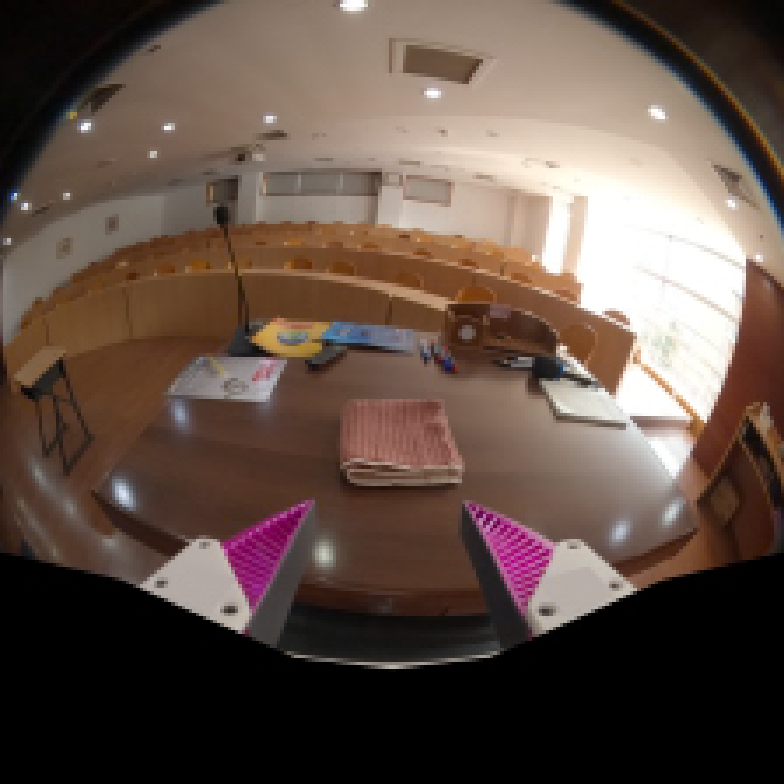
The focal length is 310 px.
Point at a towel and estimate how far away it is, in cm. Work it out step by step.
Position in the image: (383, 442)
Edges: (341, 442), (453, 442)
Apparent size = 453 - 341 = 112 px
Physical size: about 18.6 cm
Depth = focal length * physical size / apparent size = 310 * 18.6 / 112 = 51.5 cm
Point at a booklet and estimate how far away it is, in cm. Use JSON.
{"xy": [243, 379], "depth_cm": 66.8}
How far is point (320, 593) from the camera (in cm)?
31.5
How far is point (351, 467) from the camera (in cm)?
44.3
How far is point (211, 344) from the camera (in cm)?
288.0
